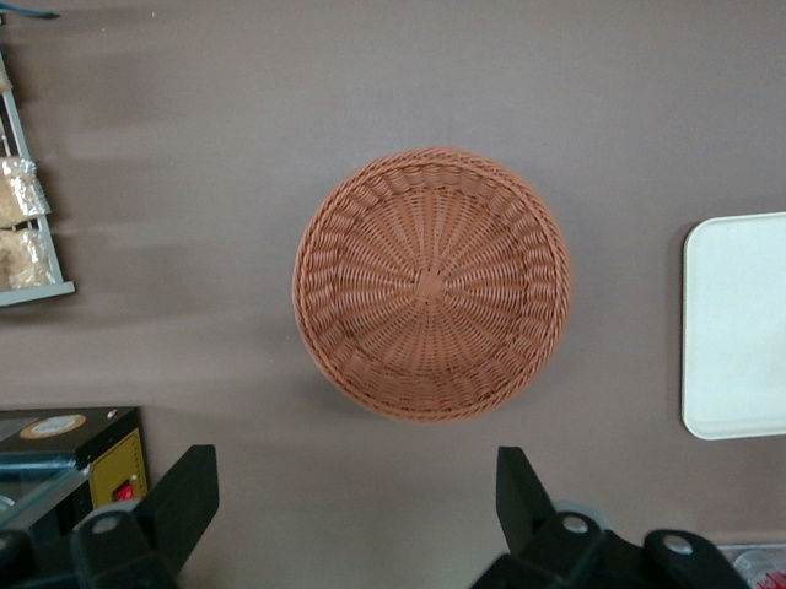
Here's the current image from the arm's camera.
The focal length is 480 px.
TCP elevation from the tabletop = 40 cm
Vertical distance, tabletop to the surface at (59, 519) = 14 cm
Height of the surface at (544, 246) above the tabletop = 5 cm
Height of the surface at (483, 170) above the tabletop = 6 cm
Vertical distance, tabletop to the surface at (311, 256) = 5 cm
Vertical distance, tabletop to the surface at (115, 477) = 7 cm
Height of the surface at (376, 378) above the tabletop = 3 cm
